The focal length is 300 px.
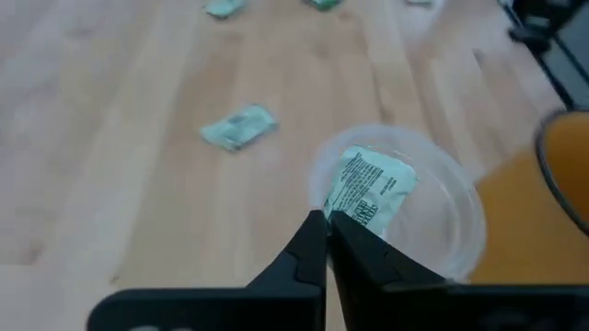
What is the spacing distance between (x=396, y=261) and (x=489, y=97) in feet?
1.092

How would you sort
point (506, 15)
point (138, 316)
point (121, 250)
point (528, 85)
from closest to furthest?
point (138, 316), point (121, 250), point (528, 85), point (506, 15)

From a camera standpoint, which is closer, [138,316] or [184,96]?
[138,316]

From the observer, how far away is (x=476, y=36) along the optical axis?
39.0 cm

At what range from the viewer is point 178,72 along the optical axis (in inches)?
10.73

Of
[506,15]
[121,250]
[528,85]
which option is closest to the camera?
[121,250]

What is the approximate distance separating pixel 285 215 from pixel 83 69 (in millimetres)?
219

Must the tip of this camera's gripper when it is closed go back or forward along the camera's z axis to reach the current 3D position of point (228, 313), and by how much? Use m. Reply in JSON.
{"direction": "back", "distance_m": 0.074}

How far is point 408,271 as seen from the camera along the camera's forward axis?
6.3 cm

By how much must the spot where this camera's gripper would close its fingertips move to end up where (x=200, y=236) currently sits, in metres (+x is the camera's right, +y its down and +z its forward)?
(-0.074, 0.026, 0.086)

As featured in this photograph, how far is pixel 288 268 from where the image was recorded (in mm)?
65

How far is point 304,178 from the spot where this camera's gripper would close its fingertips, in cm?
12.3

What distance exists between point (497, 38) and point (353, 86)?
0.252 metres

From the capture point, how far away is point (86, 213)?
19.2 centimetres

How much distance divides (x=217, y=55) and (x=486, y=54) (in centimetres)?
32.7

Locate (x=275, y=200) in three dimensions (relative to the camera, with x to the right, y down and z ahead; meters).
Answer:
(-0.016, 0.023, 0.218)

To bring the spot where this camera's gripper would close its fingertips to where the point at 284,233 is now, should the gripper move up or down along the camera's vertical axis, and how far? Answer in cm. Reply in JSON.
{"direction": "down", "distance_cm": 2.6}

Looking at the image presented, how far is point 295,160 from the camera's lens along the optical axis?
240 mm

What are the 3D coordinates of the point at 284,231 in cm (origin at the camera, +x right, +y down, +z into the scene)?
(-0.8, 4.3, 20.7)

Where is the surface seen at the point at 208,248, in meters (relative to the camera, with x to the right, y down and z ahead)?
(-0.057, 0.052, 0.193)

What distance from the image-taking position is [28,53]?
0.256 metres

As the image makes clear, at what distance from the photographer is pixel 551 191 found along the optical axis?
5.51 inches

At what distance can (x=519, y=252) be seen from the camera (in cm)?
16.5

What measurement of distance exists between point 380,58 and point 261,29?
0.442 ft

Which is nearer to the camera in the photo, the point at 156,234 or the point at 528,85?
the point at 156,234

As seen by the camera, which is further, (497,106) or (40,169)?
(497,106)
